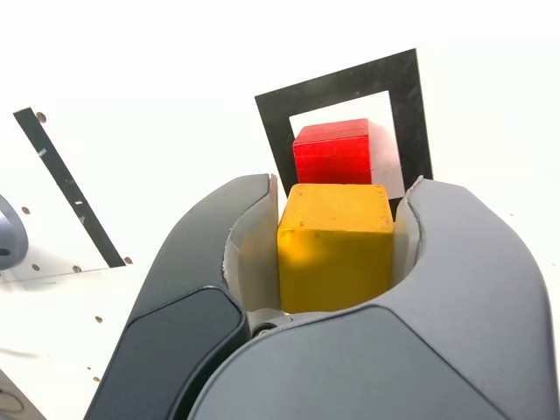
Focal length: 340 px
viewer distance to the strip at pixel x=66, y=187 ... 286 millimeters.
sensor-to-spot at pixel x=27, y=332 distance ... 407 millimeters.
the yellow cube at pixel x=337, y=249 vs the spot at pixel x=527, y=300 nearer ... The spot at pixel x=527, y=300.
